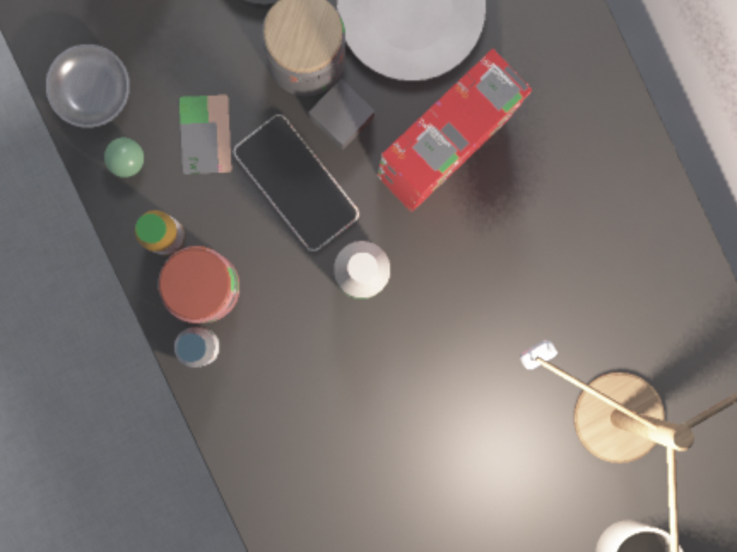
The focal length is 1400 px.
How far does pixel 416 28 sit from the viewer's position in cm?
157.3

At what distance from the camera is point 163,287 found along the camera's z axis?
146.1cm

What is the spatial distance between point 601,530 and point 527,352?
0.979ft

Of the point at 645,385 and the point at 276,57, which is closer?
the point at 276,57

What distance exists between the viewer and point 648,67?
5.680ft

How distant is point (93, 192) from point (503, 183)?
1.500 feet

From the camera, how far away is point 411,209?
154.5cm

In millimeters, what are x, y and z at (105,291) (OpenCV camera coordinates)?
(-423, 25, 2253)

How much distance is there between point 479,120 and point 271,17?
24.4cm

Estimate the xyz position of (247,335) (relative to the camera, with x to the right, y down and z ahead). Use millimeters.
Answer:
(-135, 67, 1561)

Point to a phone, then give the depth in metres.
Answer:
(296, 183), 1.560 metres

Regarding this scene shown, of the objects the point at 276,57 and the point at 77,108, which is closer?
the point at 276,57

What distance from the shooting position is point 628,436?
1.551m

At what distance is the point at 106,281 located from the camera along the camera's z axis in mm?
2254

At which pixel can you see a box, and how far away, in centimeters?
(452, 130), 136.2 centimeters

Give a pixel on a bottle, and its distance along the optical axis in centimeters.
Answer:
(197, 347), 145.7 centimeters

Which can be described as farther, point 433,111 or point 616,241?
point 616,241

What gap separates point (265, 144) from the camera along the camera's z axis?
1.561m

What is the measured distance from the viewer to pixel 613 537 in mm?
1359

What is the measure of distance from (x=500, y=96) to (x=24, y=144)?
44.26 inches

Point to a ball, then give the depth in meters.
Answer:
(123, 158), 1.523 meters
